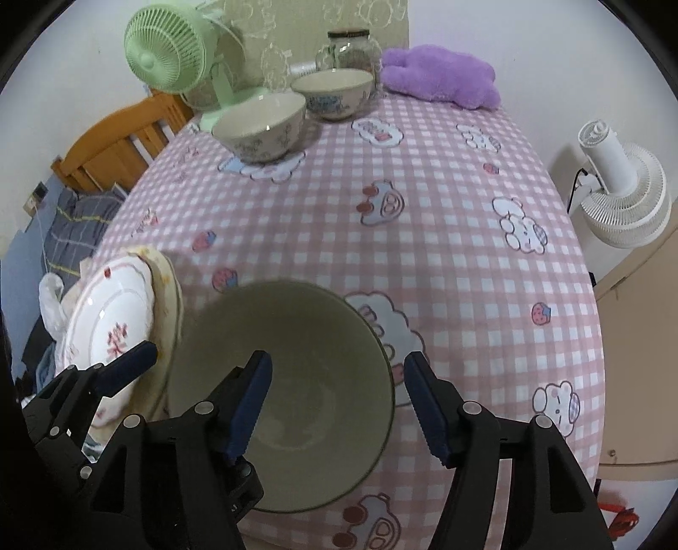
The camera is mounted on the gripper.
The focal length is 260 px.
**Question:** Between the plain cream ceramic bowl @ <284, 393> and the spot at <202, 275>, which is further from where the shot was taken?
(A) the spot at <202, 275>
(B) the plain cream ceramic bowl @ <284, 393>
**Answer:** A

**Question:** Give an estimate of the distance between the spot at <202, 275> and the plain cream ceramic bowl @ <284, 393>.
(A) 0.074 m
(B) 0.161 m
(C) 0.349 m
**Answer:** B

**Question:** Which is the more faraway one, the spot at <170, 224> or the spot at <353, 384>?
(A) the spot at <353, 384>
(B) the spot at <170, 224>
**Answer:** B

